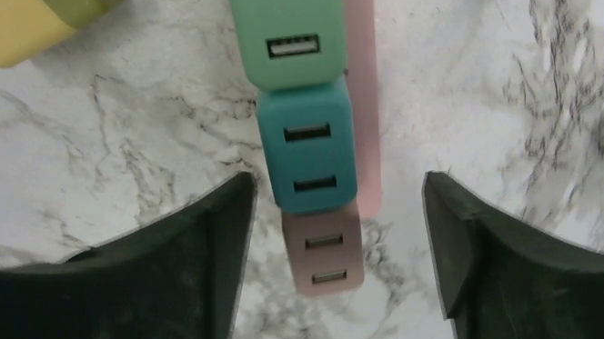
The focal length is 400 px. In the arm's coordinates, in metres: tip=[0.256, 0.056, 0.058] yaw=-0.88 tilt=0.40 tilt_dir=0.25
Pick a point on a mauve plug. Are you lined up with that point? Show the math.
Mauve plug: pixel (325, 258)
Going straight down, the gripper lands at: (340, 177)
Offset right in the image ≈ -0.009 m
Offset up in the image ≈ -0.014 m
Image right, in the arm's axes = (cos(yaw), sin(yaw)) = (cos(-0.88), sin(-0.88)) = (0.637, -0.771)
Image up, in the arm's axes = (-sin(yaw), cos(yaw)) = (0.771, 0.637)
Move = offset right × image right + offset up × image up = -0.009 × (0.637, -0.771) + (-0.014) × (0.771, 0.637) = (-0.017, -0.002) m
Target = tip + move = (0.256, 0.056) + (-0.017, -0.002) = (0.239, 0.054) m
Length of the move = √((-0.017)² + (-0.002)²) = 0.017 m
Lined up (within 0.02 m)? 0.017 < 0.02, so yes
